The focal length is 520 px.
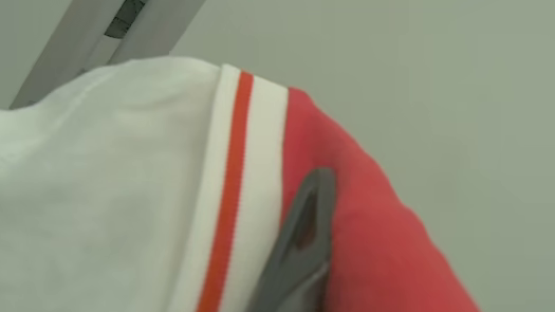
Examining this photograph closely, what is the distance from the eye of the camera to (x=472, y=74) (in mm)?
592

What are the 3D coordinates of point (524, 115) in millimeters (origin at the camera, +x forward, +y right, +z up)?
(658, 328, 53)

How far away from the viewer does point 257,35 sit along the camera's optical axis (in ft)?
1.604

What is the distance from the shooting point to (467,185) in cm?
69.5

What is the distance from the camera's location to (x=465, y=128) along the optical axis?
63.5 centimetres

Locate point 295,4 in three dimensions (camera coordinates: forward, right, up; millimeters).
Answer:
(483, 18, 142)

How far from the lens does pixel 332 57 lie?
0.525m

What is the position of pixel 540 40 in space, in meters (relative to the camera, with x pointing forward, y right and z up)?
(0.594, 0.317, 0.139)

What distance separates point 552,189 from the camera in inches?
30.10

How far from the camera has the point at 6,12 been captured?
1.374 ft

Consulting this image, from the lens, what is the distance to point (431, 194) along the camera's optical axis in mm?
682

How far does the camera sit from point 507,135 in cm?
66.9
